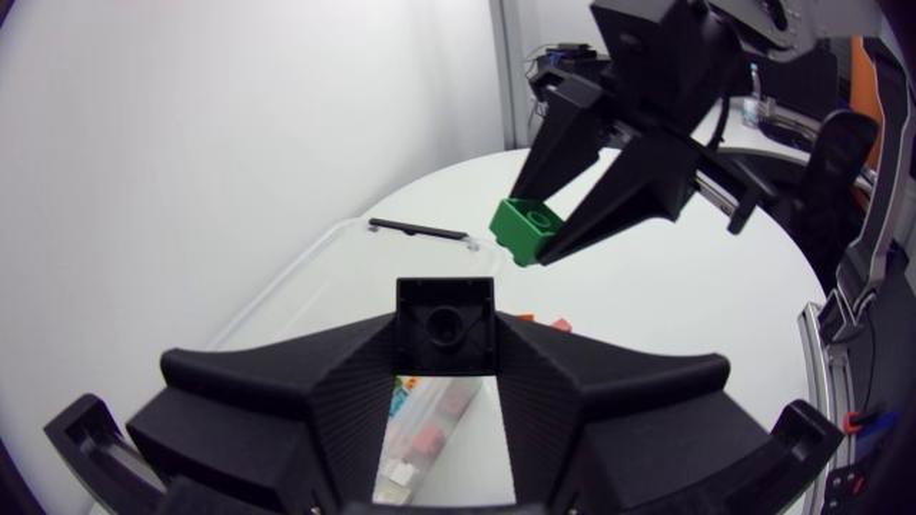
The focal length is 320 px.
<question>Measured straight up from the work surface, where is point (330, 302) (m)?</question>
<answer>0.118 meters.</answer>
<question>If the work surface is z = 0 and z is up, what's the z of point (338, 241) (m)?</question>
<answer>0.166 meters.</answer>
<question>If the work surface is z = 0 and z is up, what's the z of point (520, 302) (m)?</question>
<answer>0.000 meters.</answer>
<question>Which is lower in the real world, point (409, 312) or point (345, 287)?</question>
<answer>Point (345, 287).</answer>
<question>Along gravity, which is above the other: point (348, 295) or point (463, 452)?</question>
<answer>Point (348, 295).</answer>
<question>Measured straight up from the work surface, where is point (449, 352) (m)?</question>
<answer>0.261 meters.</answer>
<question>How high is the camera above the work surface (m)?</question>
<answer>0.342 meters.</answer>
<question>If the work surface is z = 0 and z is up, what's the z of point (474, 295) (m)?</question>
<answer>0.266 meters.</answer>
